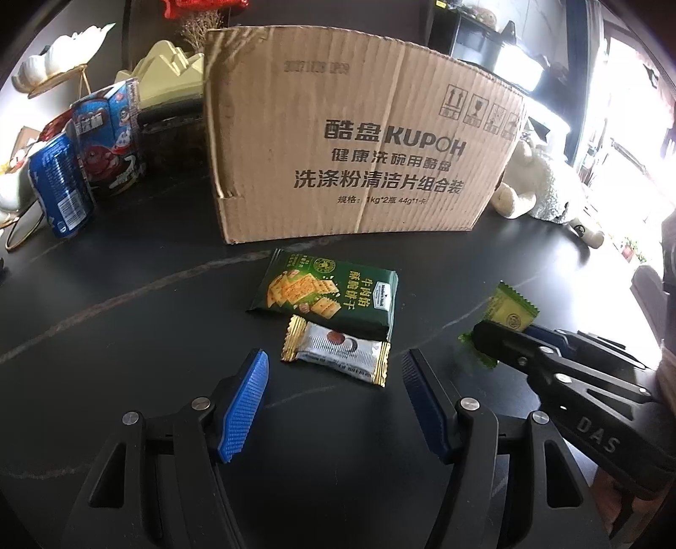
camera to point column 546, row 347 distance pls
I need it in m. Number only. 0.091
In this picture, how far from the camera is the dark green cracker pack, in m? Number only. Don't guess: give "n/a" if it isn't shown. 0.152
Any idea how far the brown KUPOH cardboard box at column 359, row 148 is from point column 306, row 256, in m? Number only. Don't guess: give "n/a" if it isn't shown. 0.079
